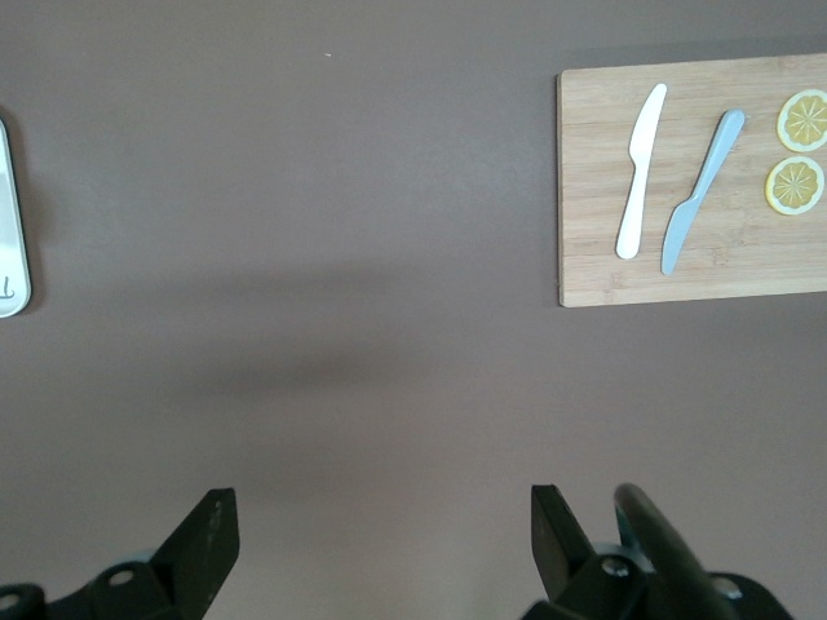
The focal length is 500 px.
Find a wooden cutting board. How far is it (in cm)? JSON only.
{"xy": [744, 251], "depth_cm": 52.3}
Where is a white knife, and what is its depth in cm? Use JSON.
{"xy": [644, 129], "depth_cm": 49.6}
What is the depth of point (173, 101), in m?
0.500
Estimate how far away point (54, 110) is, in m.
0.500
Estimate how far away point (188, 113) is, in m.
0.503
